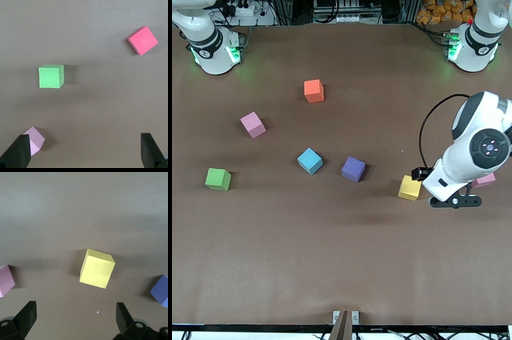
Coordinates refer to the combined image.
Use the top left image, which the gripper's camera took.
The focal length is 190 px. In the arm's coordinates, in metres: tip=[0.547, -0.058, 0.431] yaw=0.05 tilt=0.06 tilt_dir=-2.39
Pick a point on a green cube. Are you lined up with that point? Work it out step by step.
Green cube: at (50, 77)
Spot straight below the gripper: (99, 65)
Error right in the image: about -0.139 m
Error up in the image: about -0.025 m
Image right, in the arm's axes = (cos(yaw), sin(yaw)) = (cos(0.05), sin(0.05)) = (0.999, 0.050)
Image up, in the arm's axes = (-sin(yaw), cos(yaw)) = (-0.050, 0.999)
Move = error right * image right + error up * image up = -0.139 * (0.999, 0.050) + (-0.025) * (-0.050, 0.999) = (-0.138, -0.032) m
Target = tip + move = (0.547, -0.058) + (-0.138, -0.032) = (0.409, -0.090) m
Length of the move = sqrt((-0.138)^2 + (-0.032)^2) = 0.142 m
Lined up (within 0.02 m)? 0.142 >= 0.02, so no
